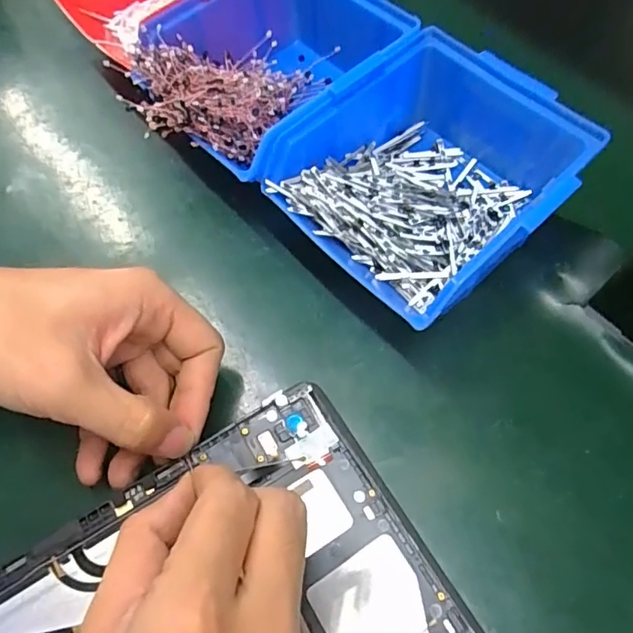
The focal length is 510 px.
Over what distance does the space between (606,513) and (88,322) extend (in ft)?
0.804

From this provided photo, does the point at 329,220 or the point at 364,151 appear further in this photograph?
the point at 364,151

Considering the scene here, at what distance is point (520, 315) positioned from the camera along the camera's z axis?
282 millimetres

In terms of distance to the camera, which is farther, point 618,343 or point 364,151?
point 364,151

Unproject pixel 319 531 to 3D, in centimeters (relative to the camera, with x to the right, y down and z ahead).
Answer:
(0.1, 9.1, 21.4)

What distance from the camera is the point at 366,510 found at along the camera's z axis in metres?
0.217

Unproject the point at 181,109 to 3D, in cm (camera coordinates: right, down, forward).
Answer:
(-7.6, -11.7, 28.6)

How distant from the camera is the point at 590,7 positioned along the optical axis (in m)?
0.544

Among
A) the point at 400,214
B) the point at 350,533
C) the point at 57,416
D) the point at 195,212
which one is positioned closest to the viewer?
the point at 57,416

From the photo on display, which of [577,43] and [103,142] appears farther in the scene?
[577,43]

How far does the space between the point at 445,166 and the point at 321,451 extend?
0.649ft

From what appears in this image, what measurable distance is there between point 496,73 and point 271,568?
256 mm

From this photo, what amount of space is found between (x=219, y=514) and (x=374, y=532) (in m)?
0.081

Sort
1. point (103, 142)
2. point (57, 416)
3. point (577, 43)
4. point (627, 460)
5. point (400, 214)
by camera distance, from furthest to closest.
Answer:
point (577, 43) > point (103, 142) > point (400, 214) > point (627, 460) > point (57, 416)

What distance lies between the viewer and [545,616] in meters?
0.220

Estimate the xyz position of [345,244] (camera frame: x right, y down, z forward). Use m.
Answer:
(0.016, -0.040, 0.279)

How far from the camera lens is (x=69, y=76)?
0.384 m

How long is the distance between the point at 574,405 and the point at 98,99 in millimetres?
371

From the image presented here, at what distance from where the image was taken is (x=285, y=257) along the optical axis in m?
0.301

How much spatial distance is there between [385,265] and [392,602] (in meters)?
0.161

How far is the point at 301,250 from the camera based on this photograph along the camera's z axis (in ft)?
0.981

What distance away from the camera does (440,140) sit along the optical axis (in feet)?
1.064

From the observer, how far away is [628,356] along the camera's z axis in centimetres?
26.7
